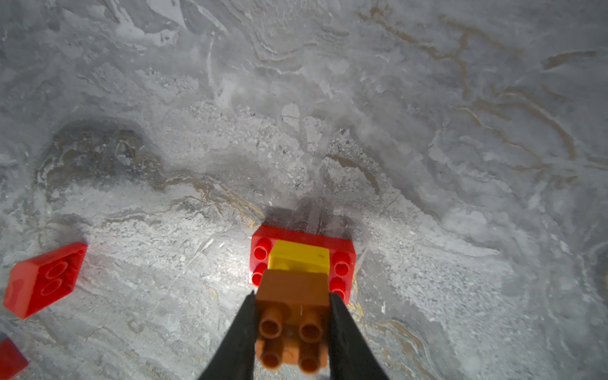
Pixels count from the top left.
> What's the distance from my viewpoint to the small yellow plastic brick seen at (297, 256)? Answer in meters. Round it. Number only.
0.11
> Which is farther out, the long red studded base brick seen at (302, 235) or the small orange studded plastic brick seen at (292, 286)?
long red studded base brick
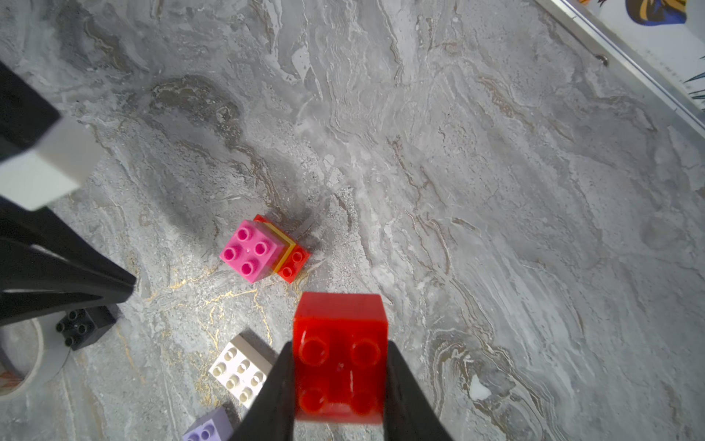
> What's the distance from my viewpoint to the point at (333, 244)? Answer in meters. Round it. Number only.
0.25
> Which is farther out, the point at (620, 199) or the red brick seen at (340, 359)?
point at (620, 199)
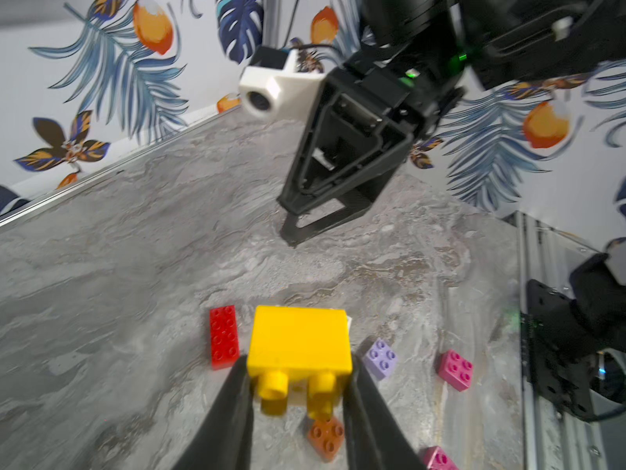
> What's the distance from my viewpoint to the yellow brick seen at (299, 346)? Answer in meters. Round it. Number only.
0.09
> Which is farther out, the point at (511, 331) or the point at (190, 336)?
point at (511, 331)
